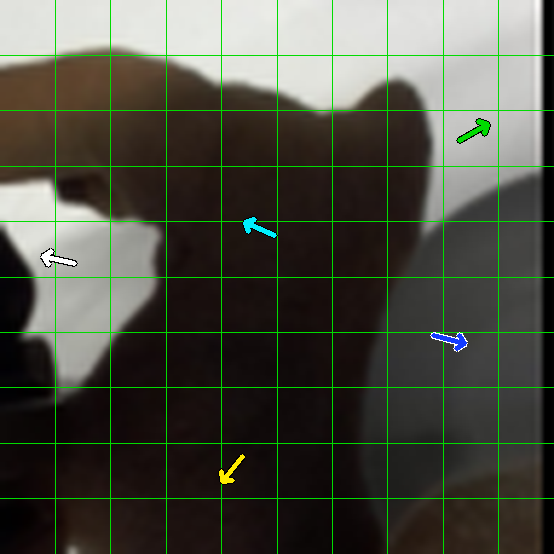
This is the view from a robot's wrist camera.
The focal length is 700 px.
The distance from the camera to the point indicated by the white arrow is 33.9cm.
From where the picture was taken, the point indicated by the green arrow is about 32.8cm away.
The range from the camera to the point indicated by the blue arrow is 31.0cm.
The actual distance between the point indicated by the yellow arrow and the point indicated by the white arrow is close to 24.6cm.
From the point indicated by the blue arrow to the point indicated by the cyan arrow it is 20.4cm.
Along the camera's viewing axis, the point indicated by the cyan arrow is 12.9cm out.
